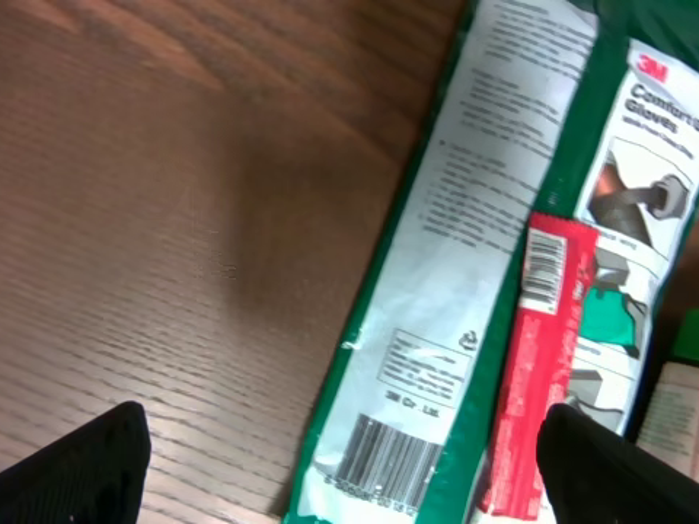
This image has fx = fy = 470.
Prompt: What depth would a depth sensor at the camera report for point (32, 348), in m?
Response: 0.182

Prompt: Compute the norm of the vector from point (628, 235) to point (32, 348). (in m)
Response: 0.250

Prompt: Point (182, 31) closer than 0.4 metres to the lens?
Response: Yes

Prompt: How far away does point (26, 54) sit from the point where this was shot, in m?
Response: 0.181

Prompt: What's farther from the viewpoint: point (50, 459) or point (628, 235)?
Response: point (628, 235)

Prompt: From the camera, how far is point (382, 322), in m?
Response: 0.195

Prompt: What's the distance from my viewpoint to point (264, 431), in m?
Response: 0.197

